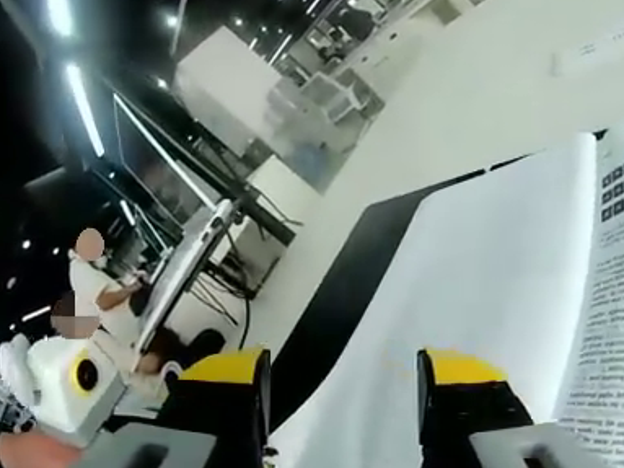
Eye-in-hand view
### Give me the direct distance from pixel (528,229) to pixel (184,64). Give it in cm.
479.6

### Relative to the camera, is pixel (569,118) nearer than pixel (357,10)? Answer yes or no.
Yes

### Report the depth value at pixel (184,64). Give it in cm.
399.3

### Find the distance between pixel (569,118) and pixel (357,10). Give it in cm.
504.1

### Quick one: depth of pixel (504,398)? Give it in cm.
7.2

